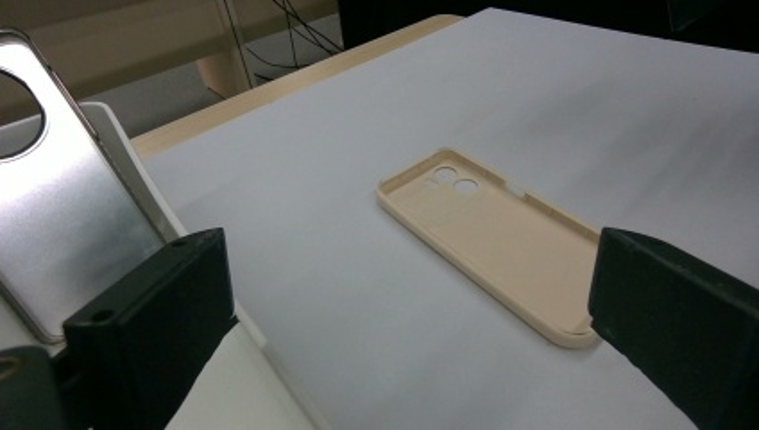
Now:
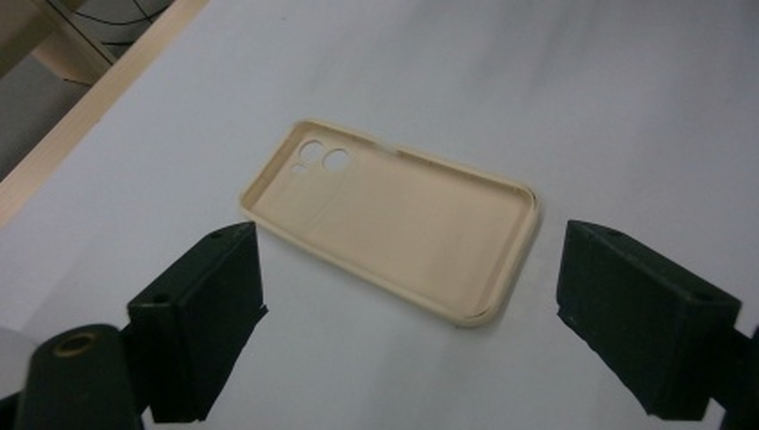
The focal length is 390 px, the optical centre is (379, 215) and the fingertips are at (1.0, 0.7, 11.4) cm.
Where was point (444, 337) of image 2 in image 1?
[534, 347]
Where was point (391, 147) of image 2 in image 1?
[520, 190]
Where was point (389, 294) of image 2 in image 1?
[491, 296]
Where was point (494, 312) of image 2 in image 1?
[591, 341]
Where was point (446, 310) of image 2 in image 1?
[544, 320]
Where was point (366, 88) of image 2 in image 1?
[505, 145]
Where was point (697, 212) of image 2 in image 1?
out of view
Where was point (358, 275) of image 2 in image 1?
[467, 272]
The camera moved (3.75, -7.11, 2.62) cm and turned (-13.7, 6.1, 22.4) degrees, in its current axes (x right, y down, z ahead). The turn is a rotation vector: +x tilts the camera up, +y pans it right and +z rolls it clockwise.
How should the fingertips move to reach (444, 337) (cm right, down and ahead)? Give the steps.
Match in image 1: (534, 347)
Lens distortion: small
Corrected for the turn = (534, 347) rotated by (13.7, -6.1, -22.4) degrees = (503, 193)
Parallax in y = 193 - 337 = -144 px
Pixels from centre = 193 - 215 = -22 px
Depth = (focal length * move down - pixels from centre * move ahead) / parallax = (390 * (-7.11) - (-22) * 2.62) / (-144) = (-2772.9 - (-57.64)) / (-144) = -2715.26 / (-144) = 18.9 cm
Right of the camera = (x - centre x) * depth / focal length = (444 - 379) * 18.9 / 390 = 3.1 cm
Down from the camera = (y - centre y) * depth / focal length = (337 - 215) * 18.9 / 390 = 5.9 cm
From the fingertips = (right, down, depth) - fingertips = (3.1, 5.9, 18.9) - (1.0, 0.7, 11.4) = (2.1, 5.2, 7.5) cm
Is that point where the fingertips would close? no
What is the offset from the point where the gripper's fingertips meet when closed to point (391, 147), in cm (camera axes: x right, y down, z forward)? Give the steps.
Match in image 1: (520, 190)
Lens distortion: small
Corrected for the turn = (520, 190) rotated by (13.7, -6.1, -22.4) degrees = (444, 51)
Parallax in y = 51 - 147 = -96 px
Pixels from centre = 51 - 215 = -164 px
Depth = (focal length * move down - pixels from centre * move ahead) / parallax = (390 * (-7.11) - (-164) * 2.62) / (-96) = (-2772.9 - (-429.68)) / (-96) = -2343.22 / (-96) = 24.4 cm
Right of the camera = (x - centre x) * depth / focal length = (391 - 379) * 24.4 / 390 = 0.8 cm
Down from the camera = (y - centre y) * depth / focal length = (147 - 215) * 24.4 / 390 = -4.3 cm
From the fingertips = (right, down, depth) - fingertips = (0.8, -4.3, 24.4) - (1.0, 0.7, 11.4) = (-0.2, -5.0, 13.0) cm
Is that point where the fingertips would close? no
